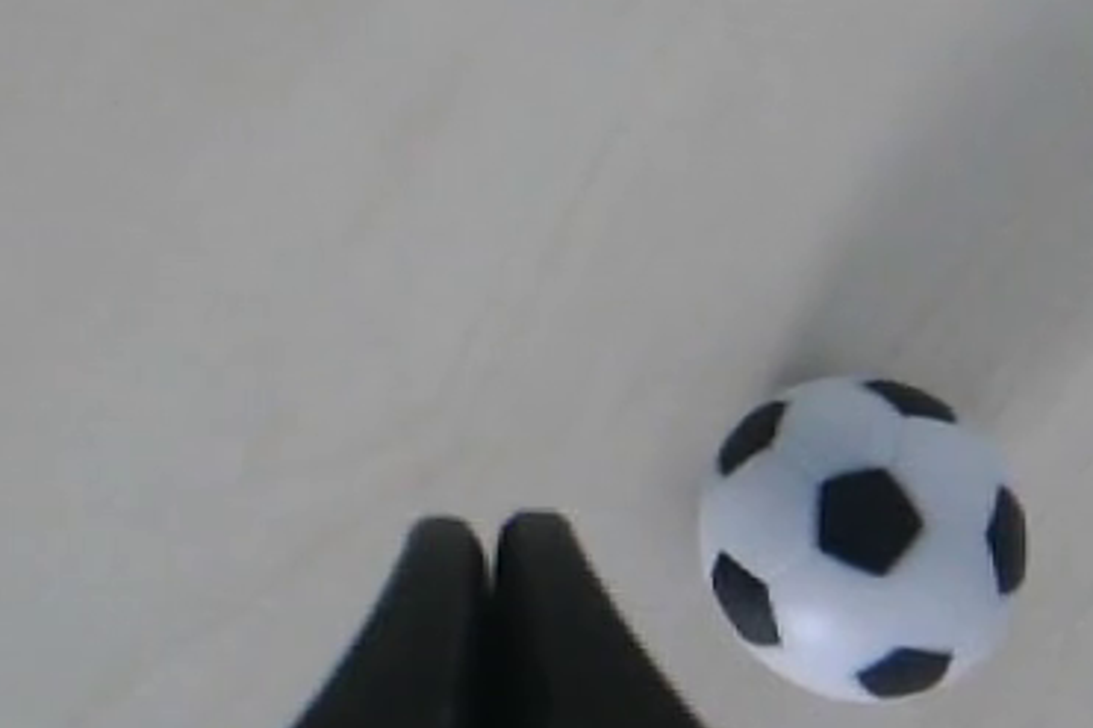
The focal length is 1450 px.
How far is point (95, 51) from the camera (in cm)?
16.7
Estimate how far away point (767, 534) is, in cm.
15.3
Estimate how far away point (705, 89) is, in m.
0.175
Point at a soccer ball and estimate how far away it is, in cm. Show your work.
Location: (861, 537)
Edges: (702, 539), (1023, 539)
Span in pixels = 1023 − 702 = 321 px
True span ≈ 3.3 cm
Depth = focal length × true span / span in pixels = 1450 × 3.3 / 321 = 14.9 cm
